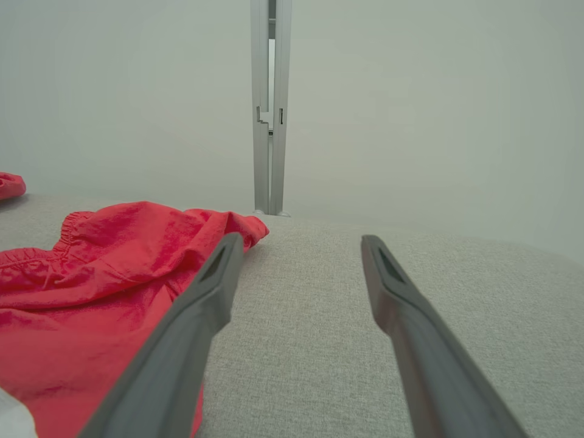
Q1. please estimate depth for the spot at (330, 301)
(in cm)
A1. ~30.3 centimetres

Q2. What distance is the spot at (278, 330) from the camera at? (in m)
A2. ~0.267 metres

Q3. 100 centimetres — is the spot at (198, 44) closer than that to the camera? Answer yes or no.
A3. Yes

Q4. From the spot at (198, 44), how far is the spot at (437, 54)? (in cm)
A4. ~51.1 centimetres

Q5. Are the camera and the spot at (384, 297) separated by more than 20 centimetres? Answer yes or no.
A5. No

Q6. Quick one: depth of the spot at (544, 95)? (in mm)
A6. ~618 millimetres

